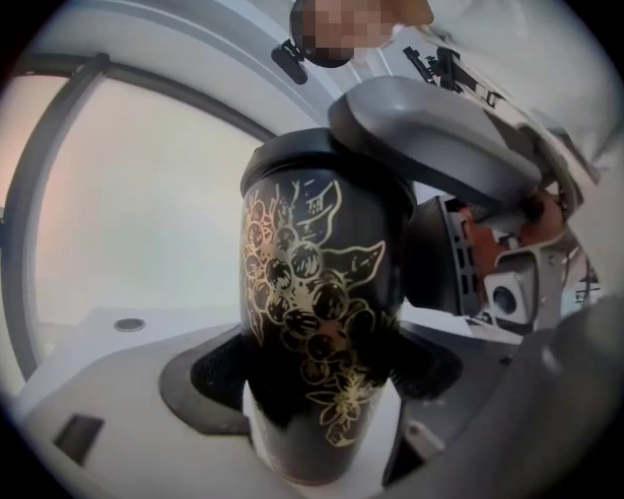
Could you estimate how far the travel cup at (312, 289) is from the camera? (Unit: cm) 6.3 cm
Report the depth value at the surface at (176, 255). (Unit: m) 0.545 m
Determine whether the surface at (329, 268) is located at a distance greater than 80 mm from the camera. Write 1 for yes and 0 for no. 0
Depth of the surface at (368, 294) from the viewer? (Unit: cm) 6.4 cm
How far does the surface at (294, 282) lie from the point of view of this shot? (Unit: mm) 64 mm
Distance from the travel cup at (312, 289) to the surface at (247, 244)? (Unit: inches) 1.7 in
